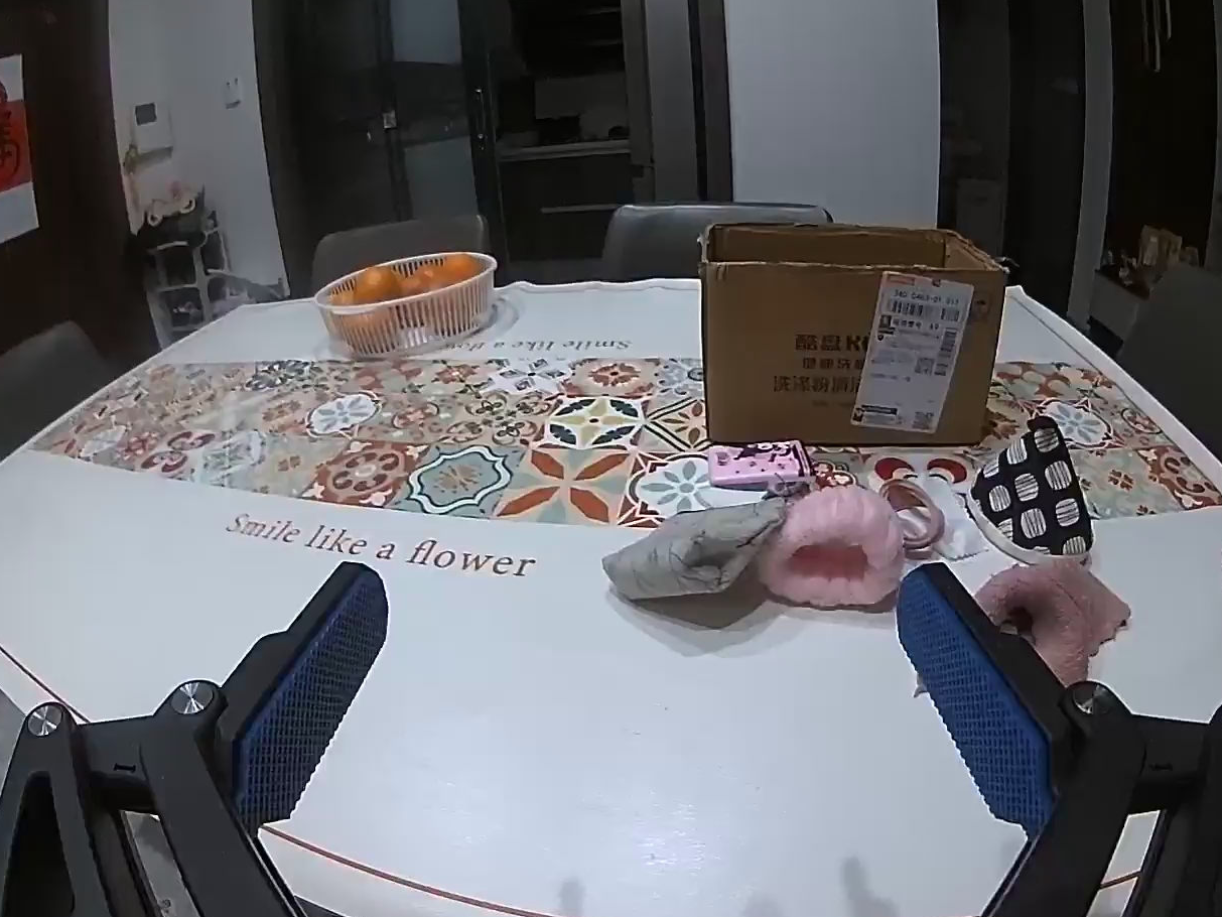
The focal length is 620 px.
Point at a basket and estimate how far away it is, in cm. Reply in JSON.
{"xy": [410, 322], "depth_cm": 71.2}
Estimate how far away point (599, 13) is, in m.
3.24
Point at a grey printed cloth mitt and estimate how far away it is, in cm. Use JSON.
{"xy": [696, 550], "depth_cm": 30.2}
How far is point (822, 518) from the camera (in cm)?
31.3
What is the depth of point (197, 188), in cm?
182.7
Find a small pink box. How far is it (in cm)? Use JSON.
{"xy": [735, 464], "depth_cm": 41.9}
